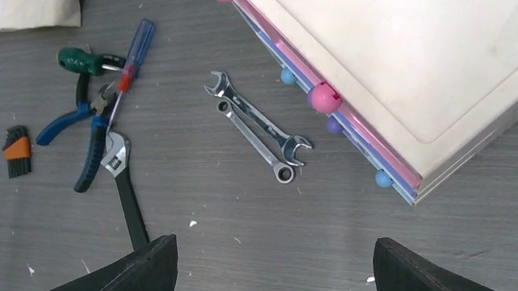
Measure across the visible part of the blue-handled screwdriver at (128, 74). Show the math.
Real size ≈ 15.4 cm
Endpoints: (107, 126), (150, 21)
Size in pixels = √((150 − 107)² + (126 − 21)²) = 113 px
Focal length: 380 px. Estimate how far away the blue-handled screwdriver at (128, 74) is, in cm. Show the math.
Distance = focal length × real size ÷ size in pixels = 380 × 15.4 ÷ 113 = 51.8 cm
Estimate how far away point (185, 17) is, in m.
0.506
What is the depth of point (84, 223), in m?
0.530
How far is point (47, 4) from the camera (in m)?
0.543
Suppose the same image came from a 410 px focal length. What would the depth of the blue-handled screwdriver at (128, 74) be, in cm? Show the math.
Distance = focal length × real size ÷ size in pixels = 410 × 15.4 ÷ 113 = 55.9 cm
